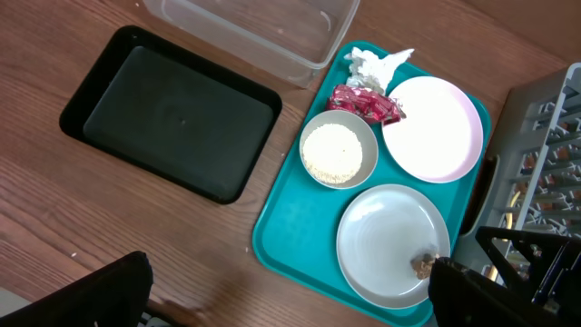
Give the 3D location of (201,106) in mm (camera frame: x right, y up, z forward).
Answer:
(-143, 91, 466)

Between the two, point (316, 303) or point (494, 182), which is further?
point (494, 182)

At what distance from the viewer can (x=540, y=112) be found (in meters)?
0.47

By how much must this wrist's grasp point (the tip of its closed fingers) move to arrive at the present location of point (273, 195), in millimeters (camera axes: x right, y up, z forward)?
(-26, -14, 356)

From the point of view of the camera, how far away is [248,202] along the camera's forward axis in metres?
0.45

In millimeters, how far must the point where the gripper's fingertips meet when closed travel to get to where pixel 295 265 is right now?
367

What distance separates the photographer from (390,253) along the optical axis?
1.522 feet

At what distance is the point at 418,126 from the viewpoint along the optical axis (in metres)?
0.51

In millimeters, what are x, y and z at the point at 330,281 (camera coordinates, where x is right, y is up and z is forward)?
(60, -177, 446)

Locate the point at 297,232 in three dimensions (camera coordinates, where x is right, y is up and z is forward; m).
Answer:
(0.009, -0.105, 0.452)

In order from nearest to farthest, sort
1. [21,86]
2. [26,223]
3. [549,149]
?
[26,223] < [21,86] < [549,149]

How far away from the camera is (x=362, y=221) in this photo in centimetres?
46.7

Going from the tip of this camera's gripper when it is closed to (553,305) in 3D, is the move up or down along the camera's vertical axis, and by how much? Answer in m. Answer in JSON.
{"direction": "down", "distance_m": 0.073}

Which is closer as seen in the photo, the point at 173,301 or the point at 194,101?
the point at 173,301

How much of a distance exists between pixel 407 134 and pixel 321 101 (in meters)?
0.16

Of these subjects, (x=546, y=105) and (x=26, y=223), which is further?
(x=546, y=105)

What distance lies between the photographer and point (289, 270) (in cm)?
43.7

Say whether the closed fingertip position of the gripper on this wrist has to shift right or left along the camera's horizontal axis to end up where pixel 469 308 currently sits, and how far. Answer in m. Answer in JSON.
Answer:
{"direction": "right", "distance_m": 0.048}

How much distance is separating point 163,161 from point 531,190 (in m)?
0.53

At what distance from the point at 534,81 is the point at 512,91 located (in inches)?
1.62

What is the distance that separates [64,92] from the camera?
1.454 ft

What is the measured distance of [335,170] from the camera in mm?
466

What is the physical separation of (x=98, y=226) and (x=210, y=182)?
0.17m

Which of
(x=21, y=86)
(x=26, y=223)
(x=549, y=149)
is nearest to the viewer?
(x=26, y=223)

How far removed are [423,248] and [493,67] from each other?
14.95 inches

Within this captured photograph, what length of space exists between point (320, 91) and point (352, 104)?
70mm

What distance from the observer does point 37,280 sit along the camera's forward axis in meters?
0.40
